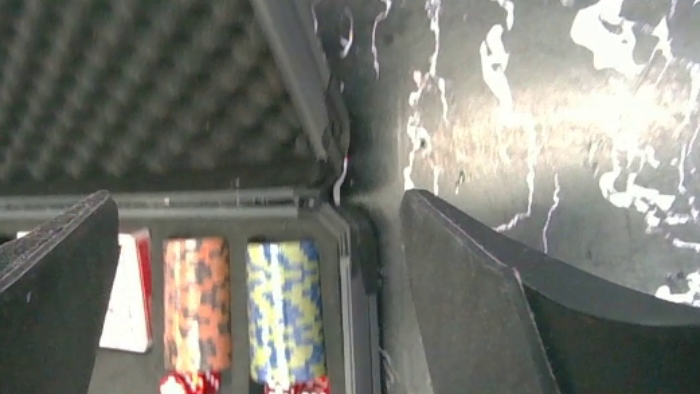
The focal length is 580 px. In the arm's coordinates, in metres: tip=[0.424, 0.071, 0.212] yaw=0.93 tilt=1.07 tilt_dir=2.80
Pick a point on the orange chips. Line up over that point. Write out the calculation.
Orange chips: pixel (196, 301)
Spot straight below the gripper: (425, 196)
Gap right in the picture ≈ -0.108 m
Gap up in the picture ≈ -0.054 m
Picture right, in the arm's axes = (cos(yaw), sin(yaw)) = (cos(0.93), sin(0.93)) = (0.598, 0.802)
Picture up, in the arm's axes = (-sin(yaw), cos(yaw)) = (-0.802, 0.598)
Move = gap right × picture right + gap up × picture up = -0.108 × (0.598, 0.802) + (-0.054) × (-0.802, 0.598) = (-0.021, -0.119) m
Target = tip + move = (0.424, 0.071) + (-0.021, -0.119) = (0.403, -0.048) m
Distance to move = √((-0.021)² + (-0.119)²) = 0.121 m
Lined up already (within 0.02 m)? 0.121 ≥ 0.02, so no
